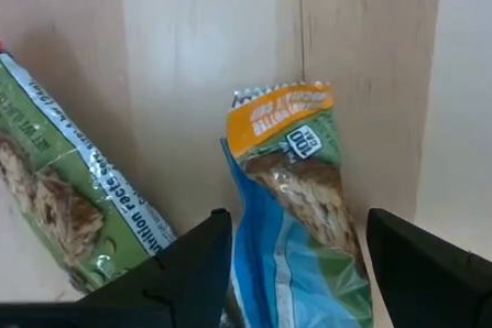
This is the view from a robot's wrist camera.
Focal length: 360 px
<question>Which vertical line of a 3x3 composition grid lies farther from the green bar at <48, 196>: right or left?</question>
<answer>right</answer>
<question>Relative to the green bar at <48, 196>, is steering to the right a move away from or toward it?</question>
<answer>away from</answer>
